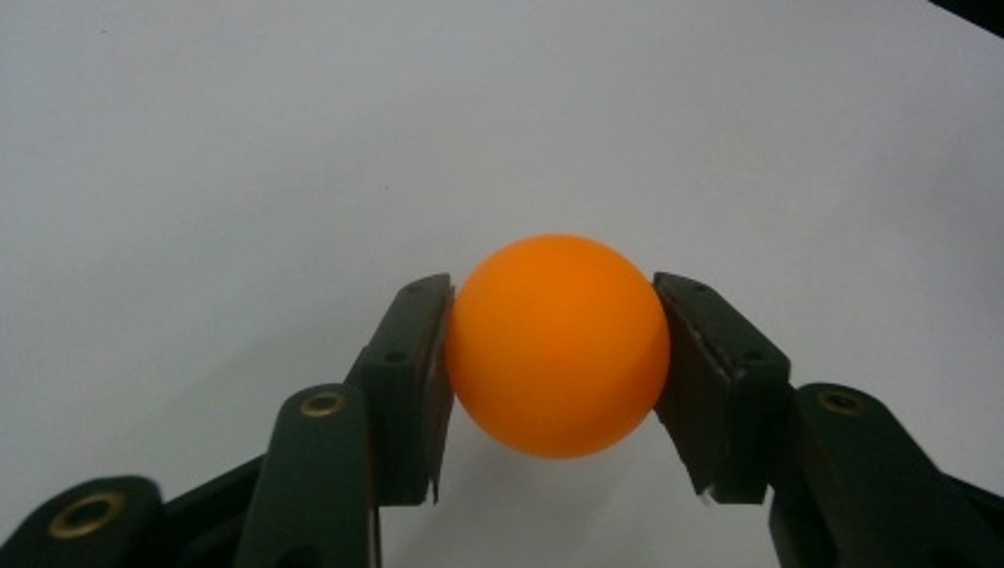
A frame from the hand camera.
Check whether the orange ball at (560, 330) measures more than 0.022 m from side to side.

yes

